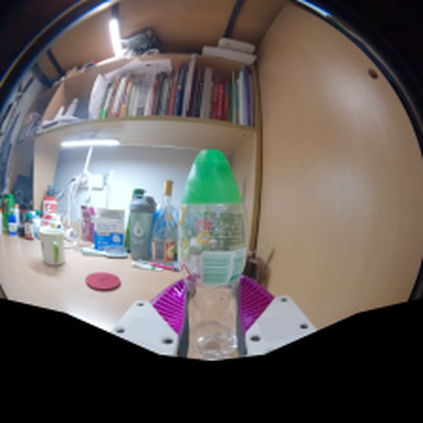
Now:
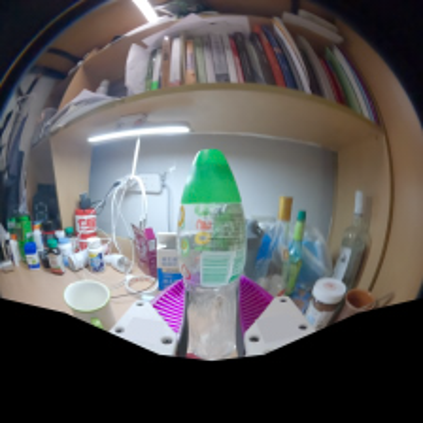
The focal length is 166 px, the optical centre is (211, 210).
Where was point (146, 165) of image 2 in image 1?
[94, 166]
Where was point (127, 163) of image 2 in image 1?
[81, 164]
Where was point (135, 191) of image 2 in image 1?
[84, 187]
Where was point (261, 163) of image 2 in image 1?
[173, 167]
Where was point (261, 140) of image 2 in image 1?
[175, 150]
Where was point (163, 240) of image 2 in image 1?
[100, 212]
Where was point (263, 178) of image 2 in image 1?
[174, 178]
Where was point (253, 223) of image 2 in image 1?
[149, 198]
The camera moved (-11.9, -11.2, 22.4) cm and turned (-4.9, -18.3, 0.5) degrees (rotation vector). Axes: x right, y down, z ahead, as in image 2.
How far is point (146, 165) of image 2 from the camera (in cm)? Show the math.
Match in image 1: (94, 166)
Lens distortion: too large to triangulate
Estimated depth ≈ 63.9 cm
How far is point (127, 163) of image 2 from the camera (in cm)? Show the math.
Match in image 1: (81, 164)
Lens distortion: too large to triangulate
Estimated depth ≈ 65.2 cm
